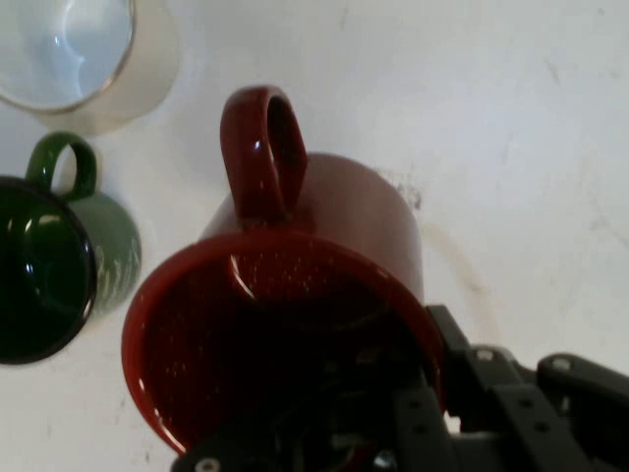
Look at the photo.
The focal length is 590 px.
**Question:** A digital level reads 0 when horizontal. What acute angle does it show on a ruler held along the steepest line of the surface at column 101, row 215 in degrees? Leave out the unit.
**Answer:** 85

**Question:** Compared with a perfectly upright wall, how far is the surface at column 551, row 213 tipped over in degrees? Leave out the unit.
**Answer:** 90

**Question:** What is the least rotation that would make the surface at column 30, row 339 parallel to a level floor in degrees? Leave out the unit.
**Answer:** 84

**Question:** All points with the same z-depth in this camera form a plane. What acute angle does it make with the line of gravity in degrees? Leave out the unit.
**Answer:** 82

